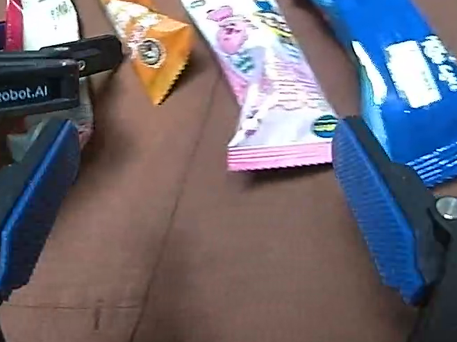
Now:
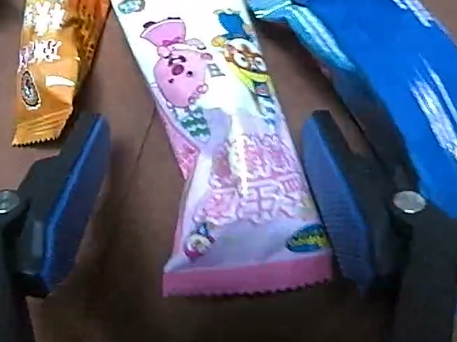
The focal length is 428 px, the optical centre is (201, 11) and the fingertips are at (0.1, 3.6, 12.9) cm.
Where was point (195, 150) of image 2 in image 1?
[245, 75]
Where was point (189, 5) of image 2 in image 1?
out of view
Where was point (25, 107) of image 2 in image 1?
[150, 68]
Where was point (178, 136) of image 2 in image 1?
[234, 73]
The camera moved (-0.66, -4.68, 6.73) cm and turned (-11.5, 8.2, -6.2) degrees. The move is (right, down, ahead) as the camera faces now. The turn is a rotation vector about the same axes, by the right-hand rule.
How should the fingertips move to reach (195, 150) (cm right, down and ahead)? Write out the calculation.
Same point in image 1: (245, 75)
Lens distortion: small
Corrected for the turn = (245, 75) rotated by (11.5, -8.2, 6.2) degrees = (181, -10)
Disparity in y = -10 − 150 = -160 px
Pixels from centre = -10 − 11 = -21 px
Depth = (focal length × move down − pixels from centre × move ahead) / disparity = (428 × (-4.68) − (-21) × 6.73) / (-160) = (-2003.04 − (-141.33)) / (-160) = -1861.71 / (-160) = 11.6 cm
Right of the camera = (x − centre x) × depth / focal length = (195 − 201) × 11.6 / 428 = -0.2 cm
Down from the camera = (y − centre y) × depth / focal length = (150 − 11) × 11.6 / 428 = 3.8 cm
Offset = (right, down, depth) − fingertips = (-0.2, 3.8, 11.6) − (0.1, 3.6, 12.9) = (-0.3, 0.2, -1.3) cm
Between the fingers? yes
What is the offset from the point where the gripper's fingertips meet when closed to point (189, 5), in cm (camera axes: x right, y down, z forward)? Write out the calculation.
Same point in image 1: out of view, so can't triangulate
Depth by eye ≈ 13.7 cm
Right of the camera = (x − centre x) × depth / focal length = (189 − 201) × 13.7 / 428 = -0.4 cm
Down from the camera = (y − centre y) × depth / focal length = (5 − 11) × 13.7 / 428 = -0.2 cm
Offset = (right, down, depth) − fingertips = (-0.4, -0.2, 13.7) − (0.1, 3.6, 12.9) = (-0.5, -3.8, 0.8) cm
Between the fingers? no
